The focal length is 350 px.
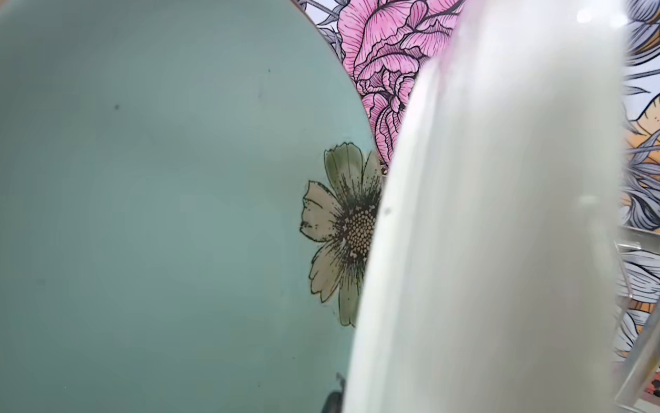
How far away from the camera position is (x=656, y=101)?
0.32 m

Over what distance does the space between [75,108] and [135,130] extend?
0.54 inches

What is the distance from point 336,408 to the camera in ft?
0.25

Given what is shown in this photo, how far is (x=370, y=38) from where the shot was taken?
45.8 centimetres

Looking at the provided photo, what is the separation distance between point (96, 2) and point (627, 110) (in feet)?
1.44

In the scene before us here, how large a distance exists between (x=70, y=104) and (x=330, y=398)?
0.08m

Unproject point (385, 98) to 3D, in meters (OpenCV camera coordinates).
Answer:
(0.079, -0.138, 0.481)

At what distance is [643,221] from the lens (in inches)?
14.25

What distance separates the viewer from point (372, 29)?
451 millimetres

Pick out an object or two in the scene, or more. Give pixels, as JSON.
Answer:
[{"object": "cream plate", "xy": [477, 258]}, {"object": "pale green plate", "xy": [95, 203]}]

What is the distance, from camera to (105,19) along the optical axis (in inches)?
3.18

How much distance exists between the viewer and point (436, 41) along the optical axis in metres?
0.41

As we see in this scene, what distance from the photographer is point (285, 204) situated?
14.0 cm

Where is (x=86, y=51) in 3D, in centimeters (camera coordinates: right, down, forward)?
(-4.9, -3.0, 8.0)
